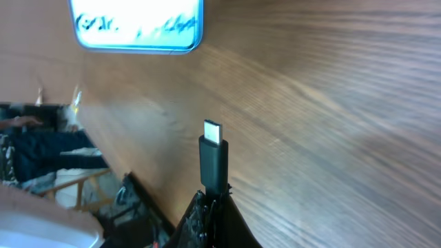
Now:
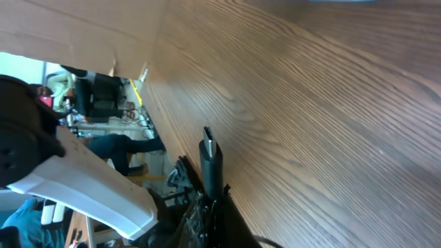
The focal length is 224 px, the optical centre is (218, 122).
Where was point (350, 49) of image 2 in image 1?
[245, 61]
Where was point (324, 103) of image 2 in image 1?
[234, 107]
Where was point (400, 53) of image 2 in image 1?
[277, 61]
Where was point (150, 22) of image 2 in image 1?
[75, 45]
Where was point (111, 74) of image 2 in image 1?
[39, 102]
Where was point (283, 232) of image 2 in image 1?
hidden
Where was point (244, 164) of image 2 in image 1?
[183, 170]
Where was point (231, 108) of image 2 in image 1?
[164, 121]
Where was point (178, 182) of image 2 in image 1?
[127, 198]
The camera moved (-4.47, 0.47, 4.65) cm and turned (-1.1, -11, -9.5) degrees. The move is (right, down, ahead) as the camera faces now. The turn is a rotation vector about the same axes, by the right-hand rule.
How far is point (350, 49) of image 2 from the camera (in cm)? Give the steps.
Match in image 1: (245, 61)
Lens distortion: small
Without the rotation = (245, 61) rotated by (1.1, 11, 9.5) degrees = (301, 63)
Parallax in x = 301 - 350 = -49 px
Pixels from centre = 301 - 218 = 83 px
Depth = (focal length * move right - pixels from centre * move ahead) / parallax = (224 * (-4.47) - 83 * 4.65) / (-49) = (-1001.28 - 385.95) / (-49) = -1387.23 / (-49) = 28.3 cm
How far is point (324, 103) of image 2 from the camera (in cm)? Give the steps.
Match in image 1: (234, 107)
Lens distortion: small
Without the rotation = (234, 107) rotated by (1.1, 11, 9.5) degrees = (281, 109)
Parallax in x = 281 - 324 = -43 px
Pixels from centre = 281 - 218 = 63 px
Depth = (focal length * move right - pixels from centre * move ahead) / parallax = (224 * (-4.47) - 63 * 4.65) / (-43) = (-1001.28 - 292.95) / (-43) = -1294.23 / (-43) = 30.1 cm
